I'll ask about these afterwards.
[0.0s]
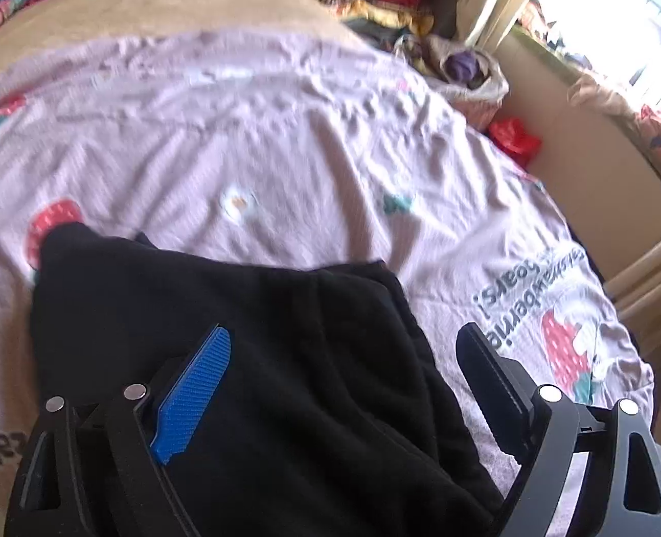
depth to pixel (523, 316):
9.8 in
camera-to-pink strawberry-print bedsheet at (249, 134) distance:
10.6 in
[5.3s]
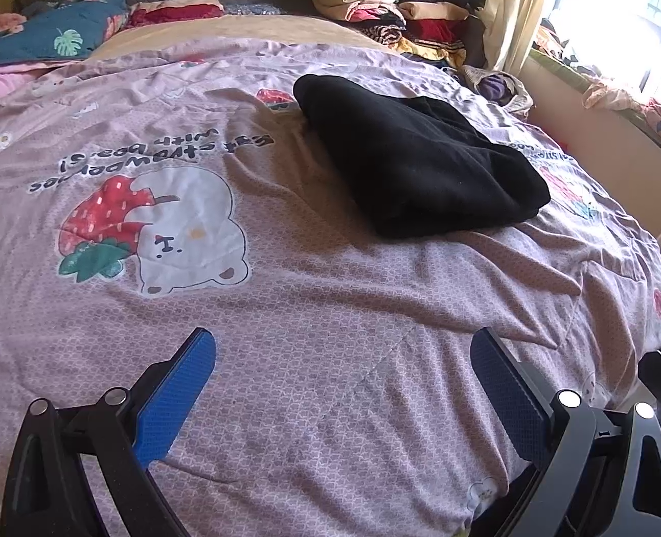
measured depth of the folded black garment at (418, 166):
8.2 in
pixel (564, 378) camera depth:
7.3 in
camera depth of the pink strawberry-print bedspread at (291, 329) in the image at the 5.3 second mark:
6.6 in
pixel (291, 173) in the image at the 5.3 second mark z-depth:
10.3 in
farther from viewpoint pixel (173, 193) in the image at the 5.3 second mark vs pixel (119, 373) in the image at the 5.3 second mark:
pixel (173, 193) in the image at the 5.3 second mark
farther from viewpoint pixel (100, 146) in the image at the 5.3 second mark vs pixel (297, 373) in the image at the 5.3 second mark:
pixel (100, 146) in the image at the 5.3 second mark
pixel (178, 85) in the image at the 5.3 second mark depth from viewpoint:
15.1 in
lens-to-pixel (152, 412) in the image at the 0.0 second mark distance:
2.6 in
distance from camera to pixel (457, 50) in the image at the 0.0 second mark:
42.9 in
